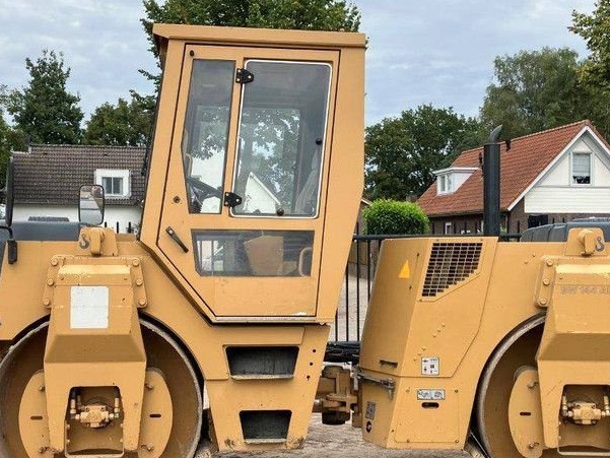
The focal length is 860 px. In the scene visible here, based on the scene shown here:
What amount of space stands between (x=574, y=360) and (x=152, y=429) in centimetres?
244

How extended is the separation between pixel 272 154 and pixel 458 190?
38.7 m

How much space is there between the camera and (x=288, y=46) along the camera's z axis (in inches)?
194

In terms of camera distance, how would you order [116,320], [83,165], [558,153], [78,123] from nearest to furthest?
[116,320]
[558,153]
[83,165]
[78,123]

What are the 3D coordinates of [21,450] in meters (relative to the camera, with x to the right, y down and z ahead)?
(-1.63, 1.28, 4.95)

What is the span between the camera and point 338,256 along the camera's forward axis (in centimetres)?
488

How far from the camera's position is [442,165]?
76.4 metres

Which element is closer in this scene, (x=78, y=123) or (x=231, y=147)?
(x=231, y=147)

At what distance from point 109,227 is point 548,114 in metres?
53.0

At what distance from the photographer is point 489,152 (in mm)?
5176

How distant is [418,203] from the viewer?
47384 mm

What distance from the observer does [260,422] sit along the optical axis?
196 inches

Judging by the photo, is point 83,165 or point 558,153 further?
point 83,165

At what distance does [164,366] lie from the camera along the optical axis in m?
5.02

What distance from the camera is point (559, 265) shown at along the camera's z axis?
16.1 feet

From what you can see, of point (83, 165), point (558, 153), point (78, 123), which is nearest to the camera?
point (558, 153)

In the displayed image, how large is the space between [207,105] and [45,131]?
234 ft

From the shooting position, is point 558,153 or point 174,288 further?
point 558,153

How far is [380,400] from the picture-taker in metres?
5.12

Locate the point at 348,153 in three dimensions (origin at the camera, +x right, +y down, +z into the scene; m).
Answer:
(0.25, -0.43, 4.93)

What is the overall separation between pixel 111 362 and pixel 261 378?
84 centimetres

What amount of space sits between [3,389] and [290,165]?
210cm

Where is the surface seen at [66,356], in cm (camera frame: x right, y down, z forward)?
(-132, 71, 474)
